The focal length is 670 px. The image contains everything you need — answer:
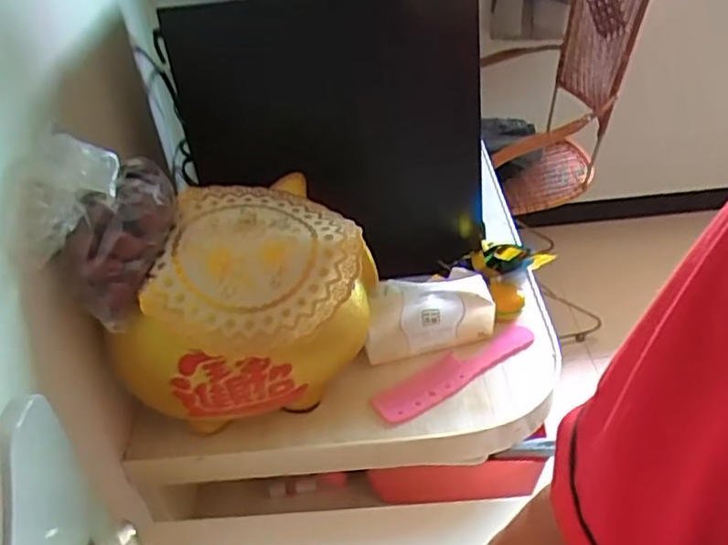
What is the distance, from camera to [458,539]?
1.976 feet

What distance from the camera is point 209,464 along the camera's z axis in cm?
65.1

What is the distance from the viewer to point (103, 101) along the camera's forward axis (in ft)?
2.547

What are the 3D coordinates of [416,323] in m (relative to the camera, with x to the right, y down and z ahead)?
(0.056, 0.054, 0.717)

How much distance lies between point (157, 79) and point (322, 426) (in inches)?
18.73

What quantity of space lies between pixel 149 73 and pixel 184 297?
38.7 centimetres

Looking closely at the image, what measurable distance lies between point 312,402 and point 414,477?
153 mm

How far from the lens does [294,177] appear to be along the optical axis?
0.656 m

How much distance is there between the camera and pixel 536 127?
1.931 metres

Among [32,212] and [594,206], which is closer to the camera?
[32,212]

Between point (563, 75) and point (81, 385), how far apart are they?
1.609 meters

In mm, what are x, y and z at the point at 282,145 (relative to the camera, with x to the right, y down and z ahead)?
(-135, -208, 1105)

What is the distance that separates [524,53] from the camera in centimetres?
176.9

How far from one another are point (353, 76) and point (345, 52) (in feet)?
0.257

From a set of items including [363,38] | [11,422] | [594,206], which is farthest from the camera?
[594,206]

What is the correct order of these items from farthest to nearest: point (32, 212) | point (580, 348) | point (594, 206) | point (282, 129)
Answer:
1. point (594, 206)
2. point (580, 348)
3. point (282, 129)
4. point (32, 212)

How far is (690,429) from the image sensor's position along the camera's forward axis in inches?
9.31

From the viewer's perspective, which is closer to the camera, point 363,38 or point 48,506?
point 48,506

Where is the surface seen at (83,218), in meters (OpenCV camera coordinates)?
(-0.217, -0.042, 0.519)

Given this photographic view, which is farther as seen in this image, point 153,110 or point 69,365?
point 153,110

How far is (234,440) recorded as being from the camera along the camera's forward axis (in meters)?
0.645

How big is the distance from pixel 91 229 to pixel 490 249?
481 mm

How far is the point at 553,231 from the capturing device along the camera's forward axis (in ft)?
7.231
